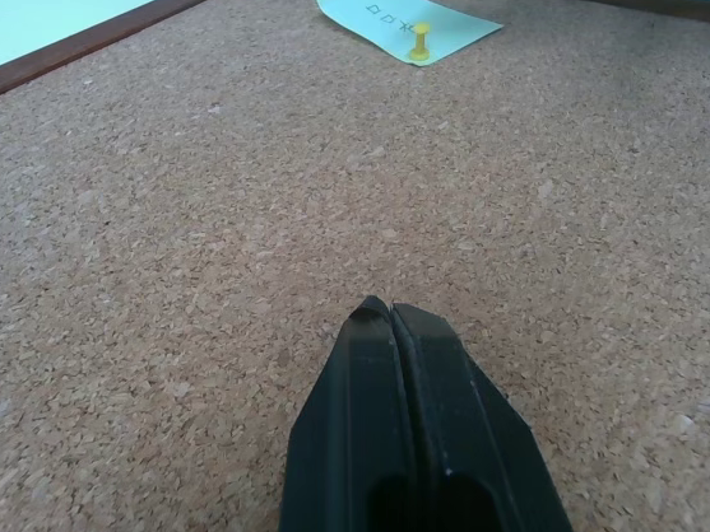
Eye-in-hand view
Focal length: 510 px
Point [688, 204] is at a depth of 13.4 centimeters.
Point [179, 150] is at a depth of 15.5 centimeters.
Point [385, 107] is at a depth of 16.9 centimeters.
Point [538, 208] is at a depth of 13.4 centimeters.
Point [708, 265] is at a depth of 11.9 centimeters.
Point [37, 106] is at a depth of 17.7 centimeters.
